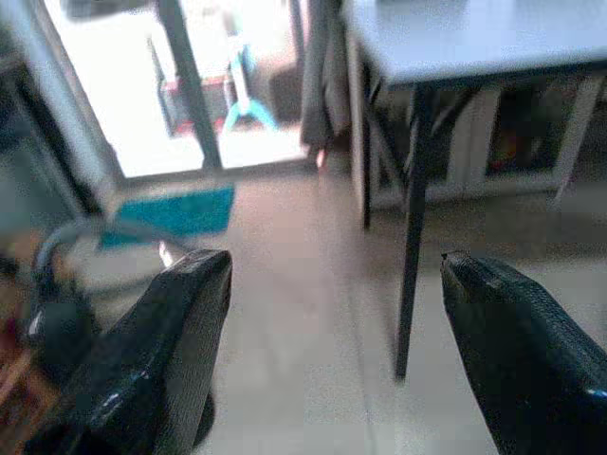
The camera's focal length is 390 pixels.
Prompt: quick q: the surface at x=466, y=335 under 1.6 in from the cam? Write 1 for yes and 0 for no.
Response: 0

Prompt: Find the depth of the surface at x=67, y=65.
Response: Estimated at 1434 mm.

